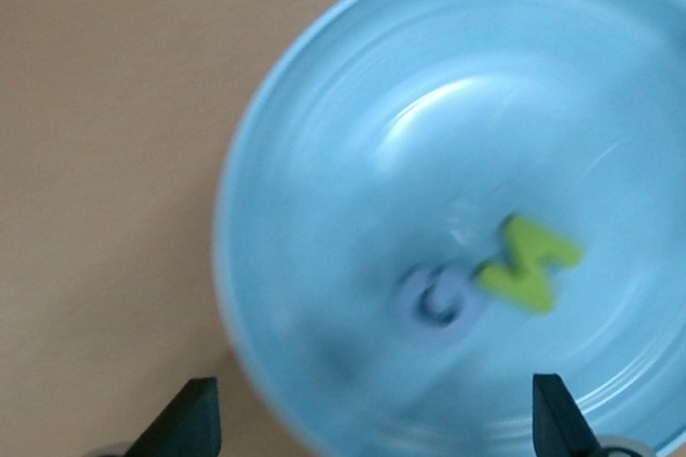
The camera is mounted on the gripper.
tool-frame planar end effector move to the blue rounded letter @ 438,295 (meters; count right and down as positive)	(0.021, -0.017)
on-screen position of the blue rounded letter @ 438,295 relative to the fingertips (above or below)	above
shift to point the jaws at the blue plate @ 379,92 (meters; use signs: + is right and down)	(0.000, -0.091)
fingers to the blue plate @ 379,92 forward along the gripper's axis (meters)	0.034
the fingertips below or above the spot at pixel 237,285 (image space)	below
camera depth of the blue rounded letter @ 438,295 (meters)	0.198
